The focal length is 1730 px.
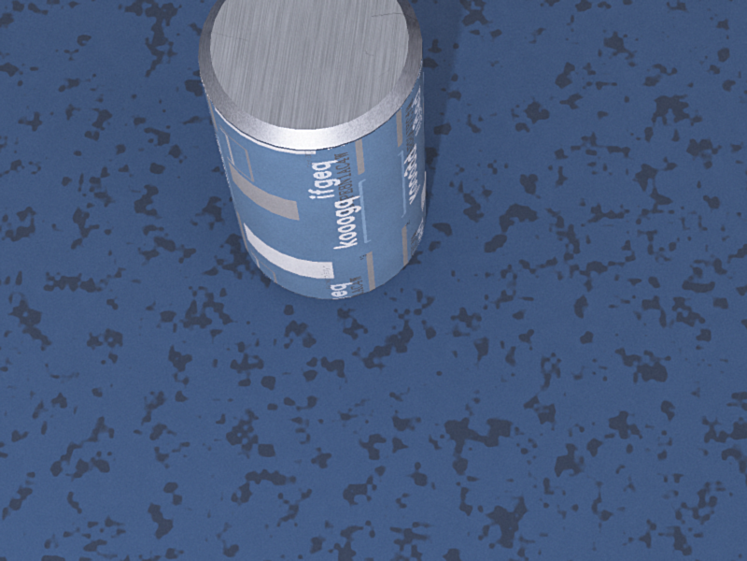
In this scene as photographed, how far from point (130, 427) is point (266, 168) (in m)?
0.124

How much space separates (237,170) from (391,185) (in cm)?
4.8

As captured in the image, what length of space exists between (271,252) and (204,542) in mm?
98

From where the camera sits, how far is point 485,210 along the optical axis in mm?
614

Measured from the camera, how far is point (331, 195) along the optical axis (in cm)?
52.3

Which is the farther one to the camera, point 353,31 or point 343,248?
point 343,248

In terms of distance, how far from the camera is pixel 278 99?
1.627 feet

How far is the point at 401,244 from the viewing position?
1.912 ft

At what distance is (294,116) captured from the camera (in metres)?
0.494

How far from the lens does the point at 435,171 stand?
2.038ft

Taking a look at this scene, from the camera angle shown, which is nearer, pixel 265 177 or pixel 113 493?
pixel 265 177

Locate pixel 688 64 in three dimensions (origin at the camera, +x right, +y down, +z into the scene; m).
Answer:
(0.116, -0.079, 0.634)

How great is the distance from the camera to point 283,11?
50.7 cm

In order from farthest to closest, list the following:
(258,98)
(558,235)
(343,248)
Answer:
1. (558,235)
2. (343,248)
3. (258,98)

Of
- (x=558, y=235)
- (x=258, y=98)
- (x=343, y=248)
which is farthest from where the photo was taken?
(x=558, y=235)

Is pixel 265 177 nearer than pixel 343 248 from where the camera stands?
Yes

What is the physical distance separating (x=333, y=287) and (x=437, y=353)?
43mm

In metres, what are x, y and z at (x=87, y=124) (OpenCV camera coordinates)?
(-0.105, -0.057, 0.634)

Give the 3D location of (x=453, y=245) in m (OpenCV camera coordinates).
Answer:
(0.028, -0.012, 0.610)

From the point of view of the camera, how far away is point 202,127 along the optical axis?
63.2cm

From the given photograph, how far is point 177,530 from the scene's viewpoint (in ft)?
1.881

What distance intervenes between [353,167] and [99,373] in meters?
0.140
